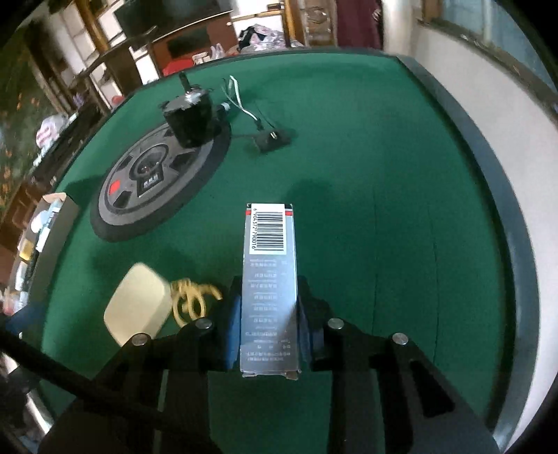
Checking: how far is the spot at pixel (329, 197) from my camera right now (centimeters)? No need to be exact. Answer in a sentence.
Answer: The spot at pixel (329, 197) appears at a camera distance of 17 centimeters.
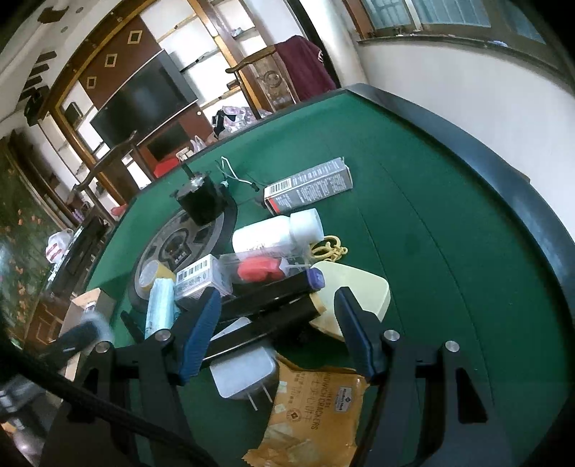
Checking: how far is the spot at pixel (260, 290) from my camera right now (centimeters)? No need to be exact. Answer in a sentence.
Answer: The spot at pixel (260, 290) appears at a camera distance of 14 centimeters.
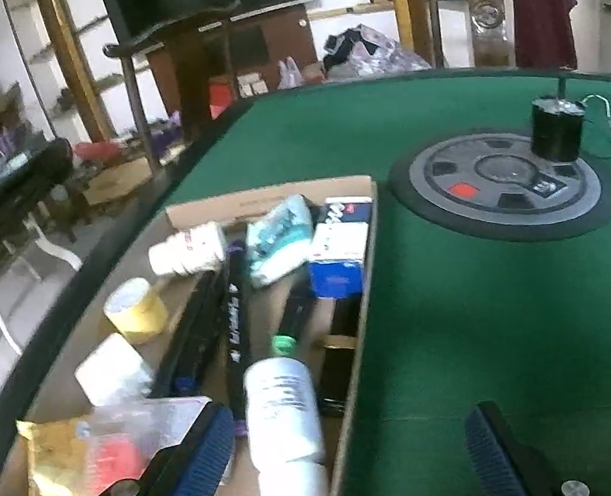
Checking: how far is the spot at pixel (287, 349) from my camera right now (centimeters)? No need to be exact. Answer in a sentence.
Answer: The spot at pixel (287, 349) appears at a camera distance of 22 centimeters.
